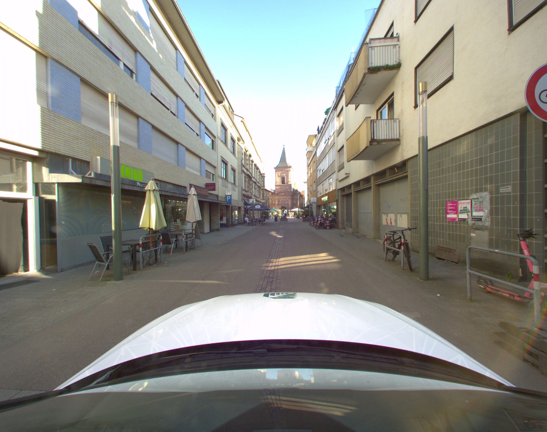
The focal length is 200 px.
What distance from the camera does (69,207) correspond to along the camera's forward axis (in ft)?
19.3

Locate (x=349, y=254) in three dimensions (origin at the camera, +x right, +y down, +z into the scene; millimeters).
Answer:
(2657, 1446, 7485)

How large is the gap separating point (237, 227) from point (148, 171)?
1423cm

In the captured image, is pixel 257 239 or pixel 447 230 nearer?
pixel 447 230

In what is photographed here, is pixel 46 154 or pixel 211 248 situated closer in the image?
pixel 46 154

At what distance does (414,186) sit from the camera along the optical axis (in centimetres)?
795

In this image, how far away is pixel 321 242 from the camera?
1072cm

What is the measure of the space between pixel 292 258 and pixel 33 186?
299 inches

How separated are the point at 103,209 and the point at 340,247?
30.1 ft

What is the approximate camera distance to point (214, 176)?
19.0 m

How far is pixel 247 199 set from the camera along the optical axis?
34.7 m

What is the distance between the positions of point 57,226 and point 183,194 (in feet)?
24.3

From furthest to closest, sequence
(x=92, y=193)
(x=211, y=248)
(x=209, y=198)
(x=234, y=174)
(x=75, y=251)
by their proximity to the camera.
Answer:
1. (x=234, y=174)
2. (x=209, y=198)
3. (x=211, y=248)
4. (x=92, y=193)
5. (x=75, y=251)

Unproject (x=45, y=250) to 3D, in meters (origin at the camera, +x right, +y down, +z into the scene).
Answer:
(-6.45, 0.97, 5.69)

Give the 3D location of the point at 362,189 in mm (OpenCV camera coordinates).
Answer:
(5972, -1753, 14442)

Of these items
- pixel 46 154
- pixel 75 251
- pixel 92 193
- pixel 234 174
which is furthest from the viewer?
pixel 234 174

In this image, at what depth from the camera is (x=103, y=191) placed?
23.2ft

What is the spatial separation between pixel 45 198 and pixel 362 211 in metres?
15.4

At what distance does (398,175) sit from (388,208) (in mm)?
2242

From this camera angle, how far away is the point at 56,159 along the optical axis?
5.68 meters

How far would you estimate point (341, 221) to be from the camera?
62.0ft

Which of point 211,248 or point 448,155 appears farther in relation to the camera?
point 211,248

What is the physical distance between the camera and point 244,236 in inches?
571
